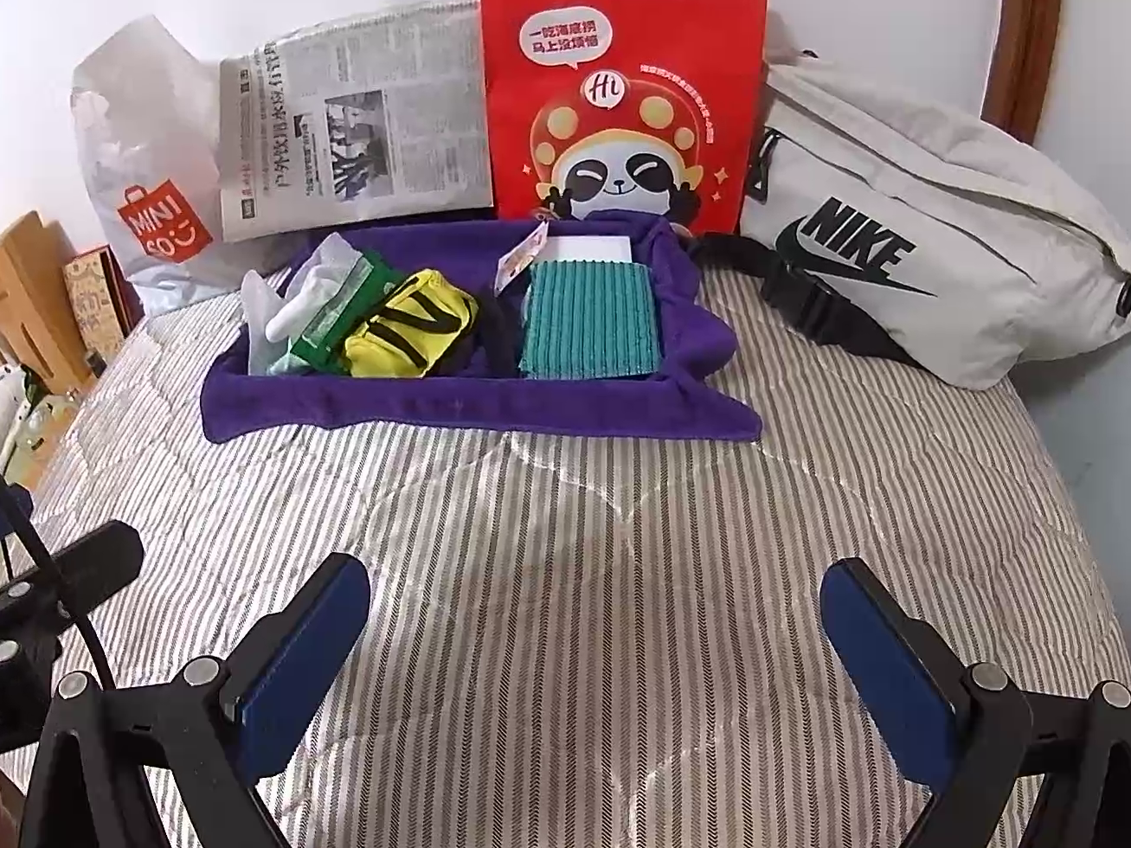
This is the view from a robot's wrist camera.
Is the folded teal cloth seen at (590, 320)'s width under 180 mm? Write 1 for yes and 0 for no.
1
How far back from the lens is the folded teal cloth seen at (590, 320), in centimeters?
34.6 cm
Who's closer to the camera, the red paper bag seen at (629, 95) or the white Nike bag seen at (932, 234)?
the white Nike bag
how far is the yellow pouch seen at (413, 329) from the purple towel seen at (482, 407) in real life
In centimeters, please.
9.2 cm
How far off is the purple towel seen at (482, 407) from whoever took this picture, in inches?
12.7 in
